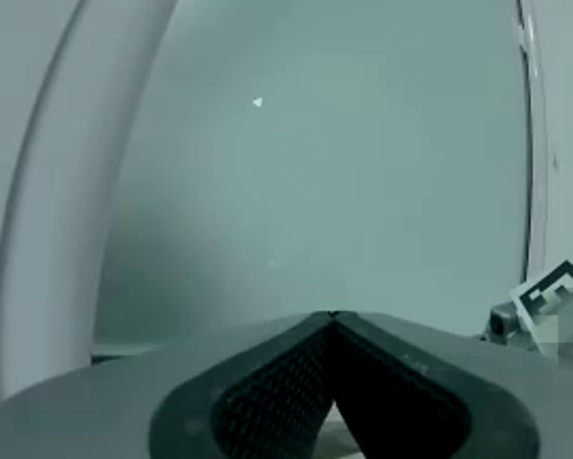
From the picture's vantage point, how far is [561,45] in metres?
0.791

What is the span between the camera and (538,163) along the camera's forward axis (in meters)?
0.727

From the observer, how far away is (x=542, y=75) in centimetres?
73.8

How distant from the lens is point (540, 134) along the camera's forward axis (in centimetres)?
72.5

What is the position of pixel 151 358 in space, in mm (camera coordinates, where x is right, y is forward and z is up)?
(-36, 84, -35)

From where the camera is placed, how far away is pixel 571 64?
2.515 ft

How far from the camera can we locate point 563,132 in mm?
801

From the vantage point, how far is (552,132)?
77.2 cm

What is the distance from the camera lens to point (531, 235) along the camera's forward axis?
28.67 inches

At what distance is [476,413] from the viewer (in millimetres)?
60
